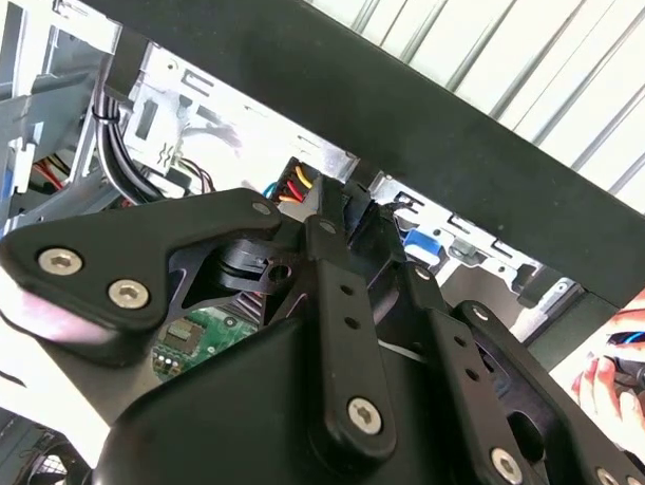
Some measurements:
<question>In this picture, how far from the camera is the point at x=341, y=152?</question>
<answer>From where the picture was taken, the point at x=341, y=152 is about 0.158 meters away.</answer>
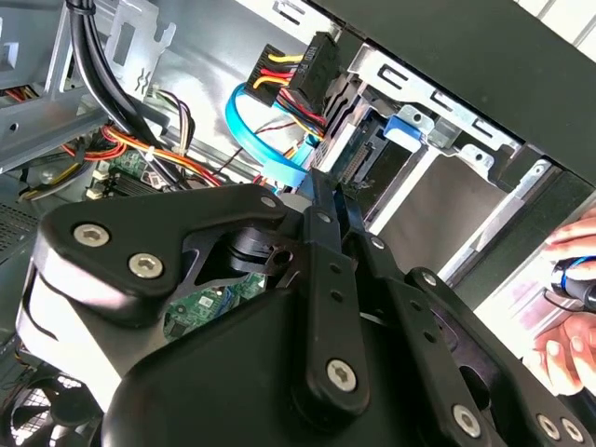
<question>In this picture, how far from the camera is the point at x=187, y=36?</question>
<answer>From where the picture was taken, the point at x=187, y=36 is about 0.291 meters away.</answer>
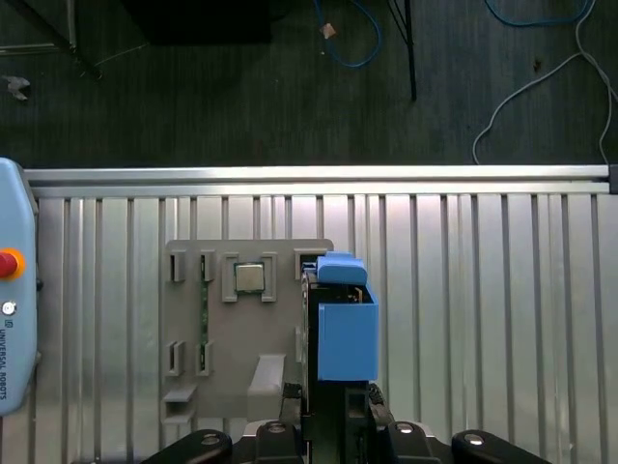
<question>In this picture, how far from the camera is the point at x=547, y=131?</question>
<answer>From where the picture was taken, the point at x=547, y=131 is about 1.334 meters away.</answer>
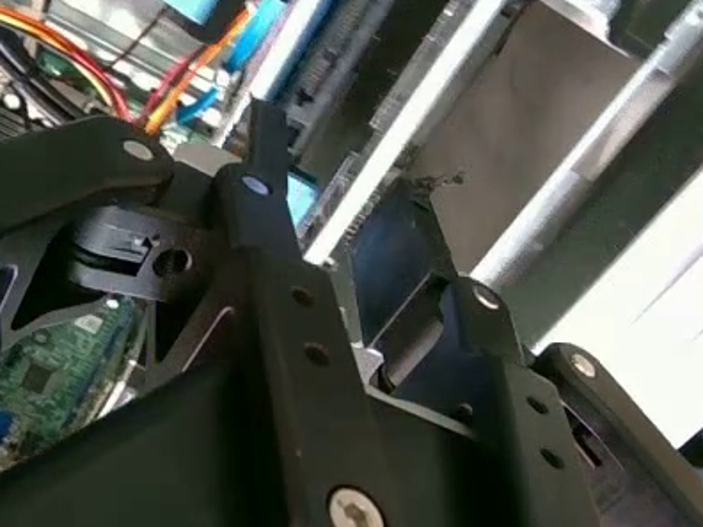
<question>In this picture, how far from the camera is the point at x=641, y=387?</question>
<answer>From where the picture was taken, the point at x=641, y=387 is about 0.456 meters away.</answer>
